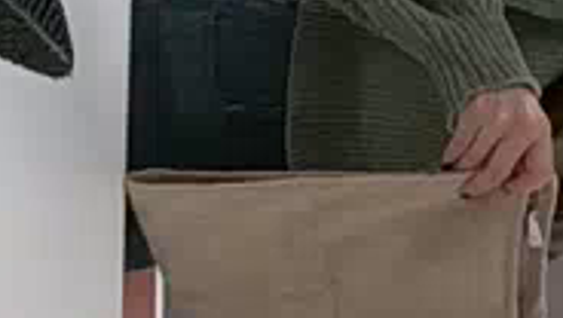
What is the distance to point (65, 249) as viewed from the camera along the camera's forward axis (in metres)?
0.548

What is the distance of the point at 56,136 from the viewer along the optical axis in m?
0.541

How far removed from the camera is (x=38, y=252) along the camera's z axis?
508 mm

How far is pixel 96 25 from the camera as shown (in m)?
0.614

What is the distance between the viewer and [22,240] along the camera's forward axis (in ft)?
1.602

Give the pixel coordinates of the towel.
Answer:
[341, 295]
